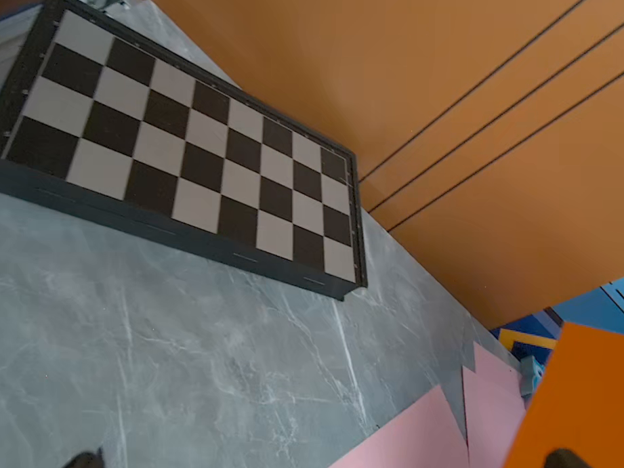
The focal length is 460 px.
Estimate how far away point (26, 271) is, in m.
0.289
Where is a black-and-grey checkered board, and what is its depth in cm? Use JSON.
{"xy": [122, 124], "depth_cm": 33.6}
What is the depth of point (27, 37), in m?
0.319
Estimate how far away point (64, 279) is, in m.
0.302
